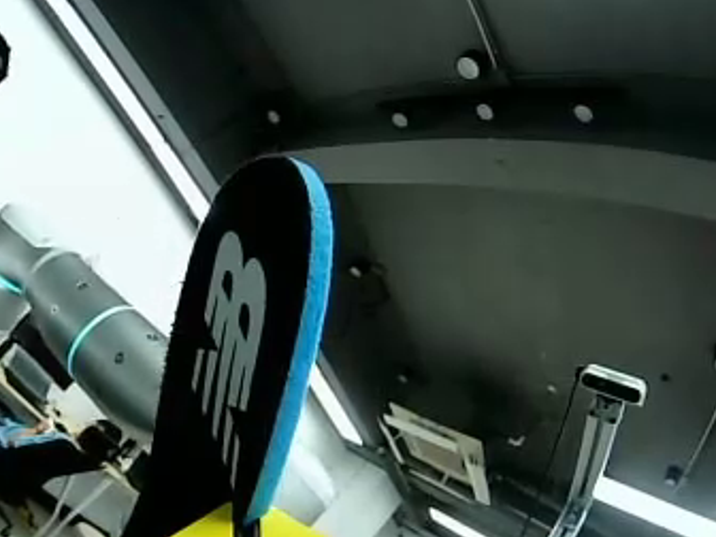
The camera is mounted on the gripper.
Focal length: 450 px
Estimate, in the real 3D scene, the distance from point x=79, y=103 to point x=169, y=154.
2.6 feet.

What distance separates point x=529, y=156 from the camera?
6.0 feet.

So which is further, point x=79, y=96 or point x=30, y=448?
Point x=79, y=96.

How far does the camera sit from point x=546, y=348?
9.7 feet.

